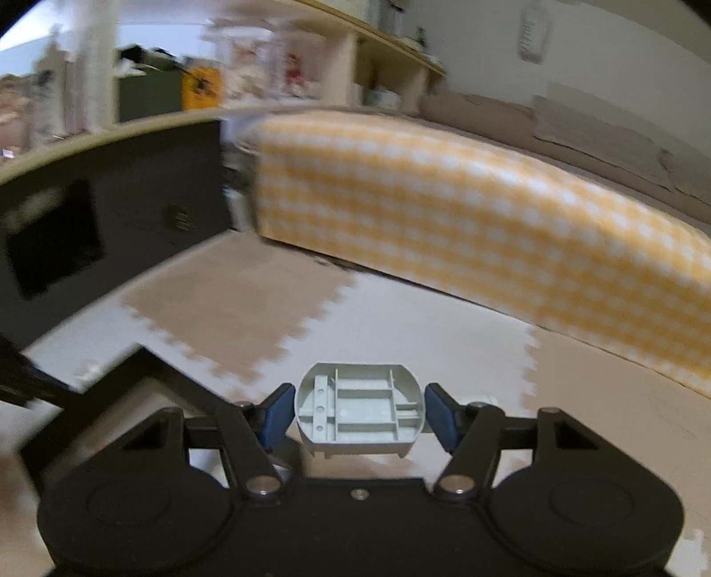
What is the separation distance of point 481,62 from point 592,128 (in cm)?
69.2

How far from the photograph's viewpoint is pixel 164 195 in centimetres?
47.9

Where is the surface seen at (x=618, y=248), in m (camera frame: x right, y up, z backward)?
(0.314, 0.074, -0.314)

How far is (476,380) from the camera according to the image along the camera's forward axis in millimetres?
360

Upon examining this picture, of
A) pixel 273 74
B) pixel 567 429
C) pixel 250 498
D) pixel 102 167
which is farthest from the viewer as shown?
pixel 273 74

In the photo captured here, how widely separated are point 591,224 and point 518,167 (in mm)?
117

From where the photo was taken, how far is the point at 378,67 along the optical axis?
4.182 ft

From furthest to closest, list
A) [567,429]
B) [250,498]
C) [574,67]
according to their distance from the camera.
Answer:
[574,67] > [567,429] > [250,498]

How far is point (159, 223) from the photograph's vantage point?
0.49m

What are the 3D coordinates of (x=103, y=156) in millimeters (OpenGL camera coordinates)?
(-387, 226, -340)

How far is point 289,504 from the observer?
50 millimetres

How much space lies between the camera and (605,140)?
1062mm

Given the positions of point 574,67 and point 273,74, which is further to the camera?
point 574,67

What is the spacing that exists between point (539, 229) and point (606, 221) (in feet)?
0.30

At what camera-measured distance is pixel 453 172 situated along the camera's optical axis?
38.5 centimetres

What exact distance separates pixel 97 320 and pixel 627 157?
1838 mm

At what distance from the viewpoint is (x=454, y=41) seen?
1.32m

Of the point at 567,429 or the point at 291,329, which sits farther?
the point at 291,329

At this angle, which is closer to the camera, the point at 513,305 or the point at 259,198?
the point at 513,305

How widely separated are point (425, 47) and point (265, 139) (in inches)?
61.69

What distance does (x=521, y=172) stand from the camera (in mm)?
355

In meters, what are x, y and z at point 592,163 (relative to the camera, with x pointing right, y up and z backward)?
(0.969, 0.614, -1.054)

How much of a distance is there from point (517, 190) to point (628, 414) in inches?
12.69
